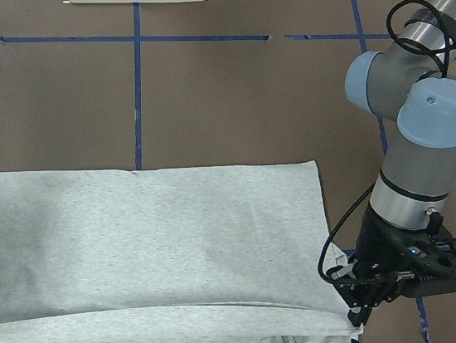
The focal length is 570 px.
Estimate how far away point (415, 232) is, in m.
0.620
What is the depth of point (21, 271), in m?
0.798
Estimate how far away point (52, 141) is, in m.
0.909
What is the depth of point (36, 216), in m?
0.841
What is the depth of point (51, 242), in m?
0.829
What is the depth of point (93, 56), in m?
0.978
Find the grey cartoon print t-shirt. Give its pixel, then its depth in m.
(98, 293), 0.804 m
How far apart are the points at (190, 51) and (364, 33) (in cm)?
31.5
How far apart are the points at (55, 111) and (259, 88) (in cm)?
34.1
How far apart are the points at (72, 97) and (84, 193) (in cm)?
18.1
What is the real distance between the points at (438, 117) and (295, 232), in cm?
33.3
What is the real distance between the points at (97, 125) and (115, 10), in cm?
23.6
